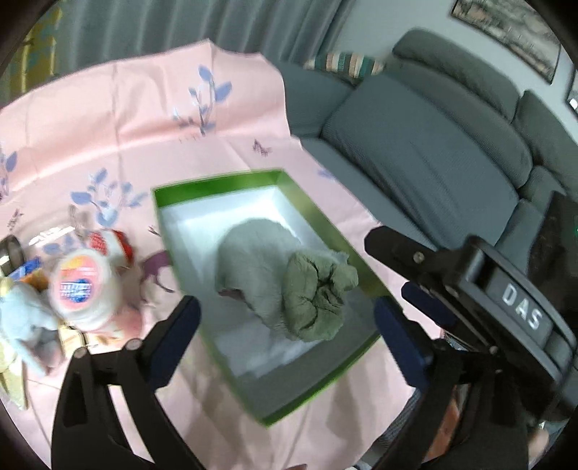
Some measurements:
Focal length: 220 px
Pixel (347,338) is how far from the camera in cm? Say it as you would aloud.
=> Twenty-seven centimetres
Which of these two is further from the camera: pixel (242,105), pixel (297,93)?
=> Pixel (297,93)
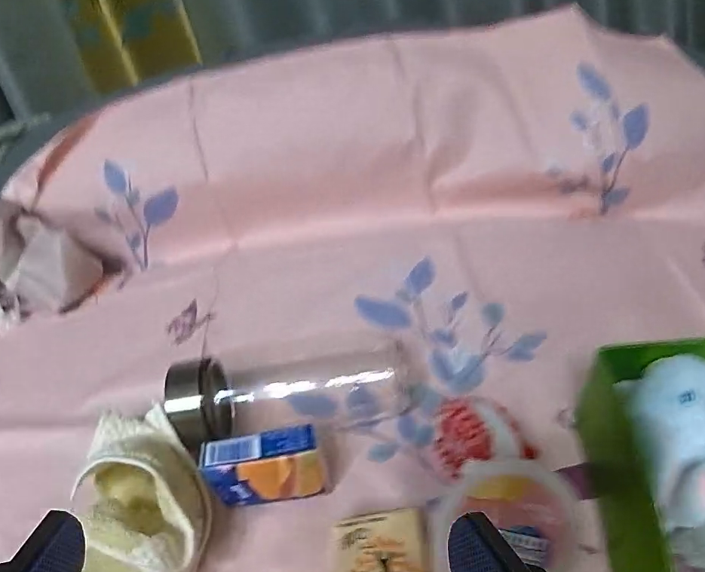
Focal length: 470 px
Pixel (100,493) is how far from the camera in cm? Say it as you would aloud.
=> Twenty-three centimetres
Which of these two is further from the camera: pixel (412,4), pixel (427,35)?
=> Pixel (412,4)
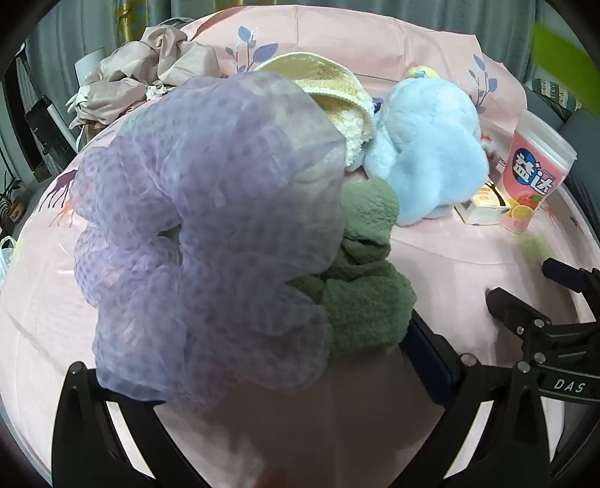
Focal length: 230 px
Pixel (393,219) is how far from the camera in cm? Say it as you would aloud.
=> Eleven centimetres
Which of these two is further from the camera: pixel (462,312), pixel (453,261)?
=> Pixel (453,261)
